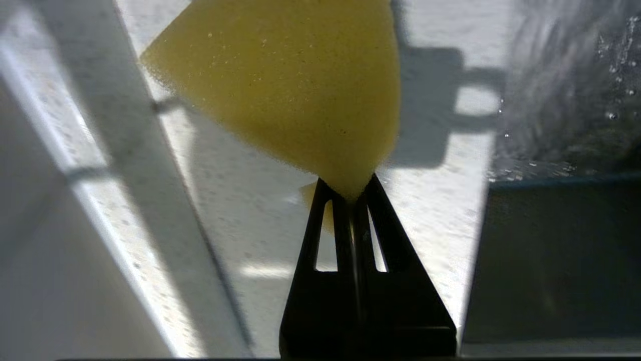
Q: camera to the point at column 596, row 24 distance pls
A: The point at column 596, row 24 sits about 12.4 inches away.
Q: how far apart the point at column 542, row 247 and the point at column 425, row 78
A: Looks like 13.2 inches.
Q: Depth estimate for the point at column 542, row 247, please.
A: That's 14.2 inches.
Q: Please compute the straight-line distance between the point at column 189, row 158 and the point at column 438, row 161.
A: My estimate is 4.5 inches.
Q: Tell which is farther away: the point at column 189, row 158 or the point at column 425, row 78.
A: The point at column 189, row 158, I'd say.
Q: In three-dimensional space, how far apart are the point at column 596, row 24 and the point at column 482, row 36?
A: Looks like 12.4 inches.
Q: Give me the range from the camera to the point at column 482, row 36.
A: Its depth is about 4.4 inches.
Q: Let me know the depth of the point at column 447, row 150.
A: That's 5.5 inches.
